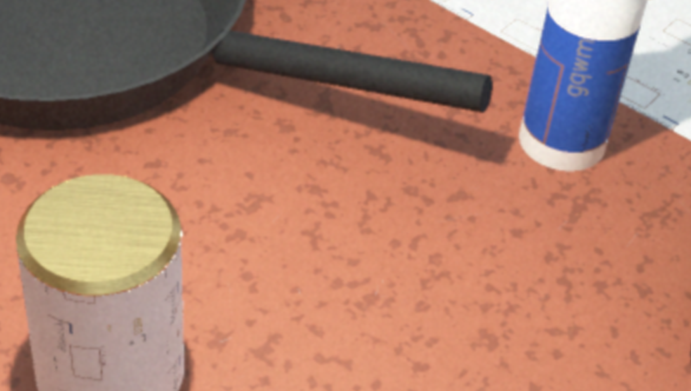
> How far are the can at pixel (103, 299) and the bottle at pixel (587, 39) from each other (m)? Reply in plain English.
Best guess: 0.315m.
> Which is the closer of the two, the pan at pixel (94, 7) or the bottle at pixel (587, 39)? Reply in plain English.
Should be the bottle.
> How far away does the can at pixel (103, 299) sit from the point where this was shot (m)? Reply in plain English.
0.561m or so.
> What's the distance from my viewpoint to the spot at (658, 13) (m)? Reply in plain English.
Estimated at 0.910m.
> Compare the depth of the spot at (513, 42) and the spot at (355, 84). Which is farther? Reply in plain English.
The spot at (513, 42) lies farther out.
